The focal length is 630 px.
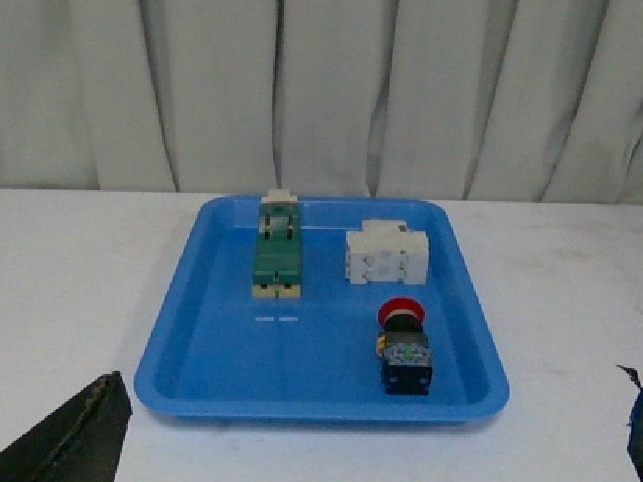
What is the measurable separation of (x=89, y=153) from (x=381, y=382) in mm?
458

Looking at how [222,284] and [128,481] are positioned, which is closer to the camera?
[128,481]

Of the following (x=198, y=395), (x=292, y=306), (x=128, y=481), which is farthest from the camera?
(x=292, y=306)

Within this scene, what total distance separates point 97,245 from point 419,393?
376mm

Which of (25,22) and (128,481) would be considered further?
(25,22)

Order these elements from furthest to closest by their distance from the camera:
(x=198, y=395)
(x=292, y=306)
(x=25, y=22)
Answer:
(x=25, y=22), (x=292, y=306), (x=198, y=395)

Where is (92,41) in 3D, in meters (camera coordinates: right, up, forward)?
(-0.240, 0.209, 0.650)

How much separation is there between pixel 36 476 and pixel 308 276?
0.533 metres

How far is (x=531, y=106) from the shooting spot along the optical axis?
683 millimetres

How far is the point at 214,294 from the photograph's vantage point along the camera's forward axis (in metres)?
0.580

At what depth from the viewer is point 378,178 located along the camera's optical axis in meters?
0.741

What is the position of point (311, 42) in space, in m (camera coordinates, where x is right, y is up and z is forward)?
(-0.011, 0.205, 0.648)

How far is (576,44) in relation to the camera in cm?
65.6

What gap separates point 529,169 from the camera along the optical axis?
731 mm

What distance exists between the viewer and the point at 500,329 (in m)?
0.546

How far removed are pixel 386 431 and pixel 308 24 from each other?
0.411 meters

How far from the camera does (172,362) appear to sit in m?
0.481

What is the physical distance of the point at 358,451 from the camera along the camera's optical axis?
425 mm

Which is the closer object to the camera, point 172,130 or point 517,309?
point 517,309

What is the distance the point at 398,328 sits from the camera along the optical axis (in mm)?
495

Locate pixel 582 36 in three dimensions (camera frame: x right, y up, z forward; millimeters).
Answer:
(273, 213, 653)

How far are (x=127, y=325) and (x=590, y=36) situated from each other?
54.7cm

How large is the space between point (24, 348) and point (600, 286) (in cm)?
53.0
